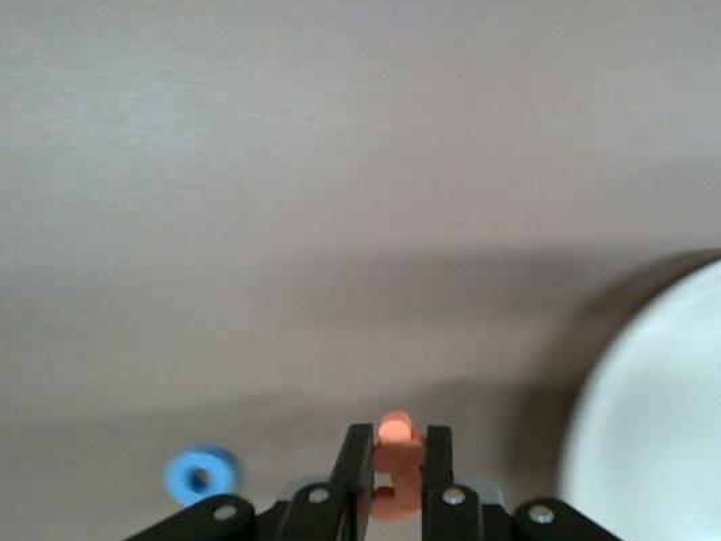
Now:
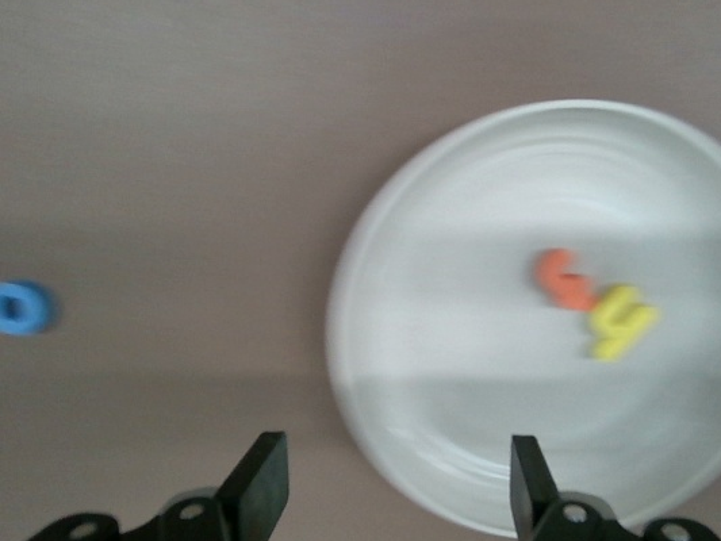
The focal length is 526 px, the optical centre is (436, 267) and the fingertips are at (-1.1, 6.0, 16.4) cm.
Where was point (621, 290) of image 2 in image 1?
out of view
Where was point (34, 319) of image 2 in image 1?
[220, 490]
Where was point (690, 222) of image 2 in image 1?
out of view
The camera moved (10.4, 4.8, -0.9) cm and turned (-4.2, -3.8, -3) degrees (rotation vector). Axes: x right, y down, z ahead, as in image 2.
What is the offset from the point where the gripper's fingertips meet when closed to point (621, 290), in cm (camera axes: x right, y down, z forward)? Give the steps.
Match in image 1: out of view, so can't triangulate
Depth ≈ 23.9 cm
Right of the camera = (x − centre x) × depth ÷ focal length = (621 − 436) × 23.9 ÷ 526 = 8.4 cm
Down from the camera = (y − centre y) × depth ÷ focal length = (290 − 267) × 23.9 ÷ 526 = 1.0 cm
From the fingertips = (right, down, depth) − fingertips = (8.4, 1.0, 23.9) − (-1.1, 6.0, 16.4) = (9.5, -5.0, 7.5) cm
Between the fingers? no
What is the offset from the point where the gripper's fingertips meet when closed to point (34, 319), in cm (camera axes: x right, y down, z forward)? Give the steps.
Match in image 1: (220, 490)
Lens distortion: small
Corrected for the turn = (220, 490) rotated by (4.2, 3.8, 3) degrees = (255, 431)
Parallax in x = 255 − 34 = 221 px
Pixels from centre = 255 − 436 = -181 px
Depth = (focal length × move right − pixels from centre × move ahead) ÷ parallax = (526 × 10.4 − (-181) × (-0.9)) ÷ 221 = (5470.4 − 162.9) ÷ 221 = 5307.5 ÷ 221 = 24.0 cm
Right of the camera ≈ -18.6 cm
Down from the camera ≈ 2.4 cm
From the fingertips = (right, down, depth) − fingertips = (-18.6, 2.4, 24.0) − (-1.1, 6.0, 16.4) = (-17.5, -3.6, 7.6) cm
Between the fingers? no
